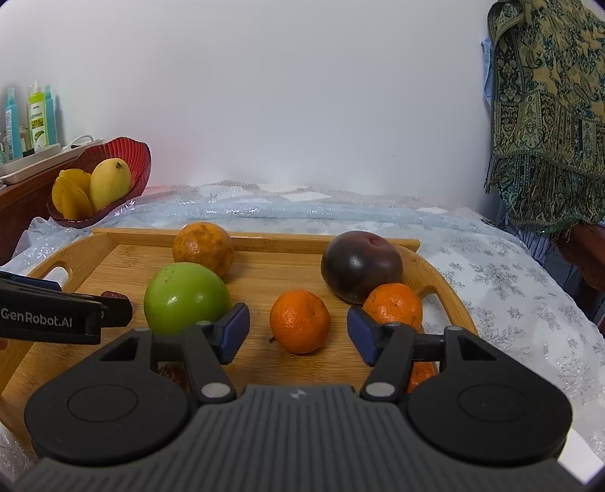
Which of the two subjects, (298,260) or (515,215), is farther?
(515,215)

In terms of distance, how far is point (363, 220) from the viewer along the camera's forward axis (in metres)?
0.390

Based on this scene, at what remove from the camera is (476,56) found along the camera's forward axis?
427 mm

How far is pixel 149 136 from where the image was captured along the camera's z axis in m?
0.570

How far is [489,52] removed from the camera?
39.2 centimetres

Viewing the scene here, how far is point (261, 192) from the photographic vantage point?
0.533m

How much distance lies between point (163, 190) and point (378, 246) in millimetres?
496

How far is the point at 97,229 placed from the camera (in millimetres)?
283

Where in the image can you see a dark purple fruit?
(360, 267)

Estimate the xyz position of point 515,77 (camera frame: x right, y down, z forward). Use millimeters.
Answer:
(469, -355, 395)

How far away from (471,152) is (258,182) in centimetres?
49.6

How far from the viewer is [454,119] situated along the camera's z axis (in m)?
0.506

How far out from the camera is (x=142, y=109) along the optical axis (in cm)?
53.9

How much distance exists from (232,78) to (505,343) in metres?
0.622

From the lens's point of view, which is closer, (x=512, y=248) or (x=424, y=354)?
(x=424, y=354)

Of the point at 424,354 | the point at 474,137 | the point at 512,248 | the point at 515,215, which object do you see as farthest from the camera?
the point at 474,137

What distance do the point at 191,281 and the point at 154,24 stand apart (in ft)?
2.140

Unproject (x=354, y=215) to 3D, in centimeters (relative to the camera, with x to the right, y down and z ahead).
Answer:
(7.9, -3.7, 40.0)
